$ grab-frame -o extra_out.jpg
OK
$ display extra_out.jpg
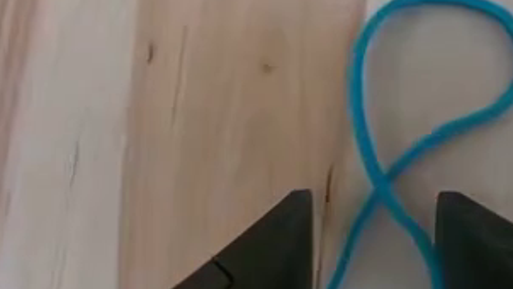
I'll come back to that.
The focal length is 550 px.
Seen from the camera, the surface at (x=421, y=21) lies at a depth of 104 millimeters.
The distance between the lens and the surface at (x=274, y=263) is 75 millimeters.
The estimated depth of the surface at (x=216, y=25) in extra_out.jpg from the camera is 105 millimeters.
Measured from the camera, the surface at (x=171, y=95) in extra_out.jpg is 108 millimeters away.
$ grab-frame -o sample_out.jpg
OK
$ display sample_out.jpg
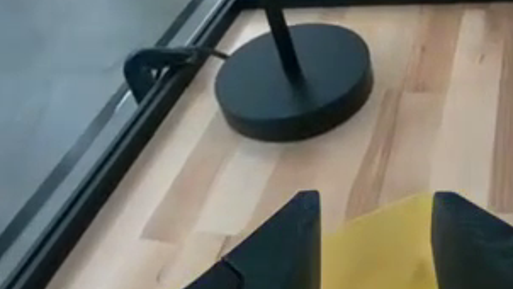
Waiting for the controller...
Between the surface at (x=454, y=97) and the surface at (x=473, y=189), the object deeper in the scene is the surface at (x=454, y=97).
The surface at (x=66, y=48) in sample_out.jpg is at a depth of 2685 millimeters.
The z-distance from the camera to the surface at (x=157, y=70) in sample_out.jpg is 603 millimeters.
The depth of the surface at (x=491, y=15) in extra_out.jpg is 103 millimeters.
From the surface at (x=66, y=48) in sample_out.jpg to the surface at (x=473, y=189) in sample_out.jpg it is 2562 millimeters.
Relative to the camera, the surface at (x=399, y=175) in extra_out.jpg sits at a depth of 108 millimeters.
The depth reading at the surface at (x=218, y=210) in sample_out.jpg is 455 millimeters.
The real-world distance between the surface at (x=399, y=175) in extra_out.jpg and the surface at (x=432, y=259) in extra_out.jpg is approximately 19 millimeters.
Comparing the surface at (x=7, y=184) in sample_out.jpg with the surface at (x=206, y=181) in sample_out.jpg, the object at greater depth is the surface at (x=7, y=184) in sample_out.jpg.
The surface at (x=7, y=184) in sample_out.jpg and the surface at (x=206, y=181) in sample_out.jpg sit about 1748 millimeters from each other.
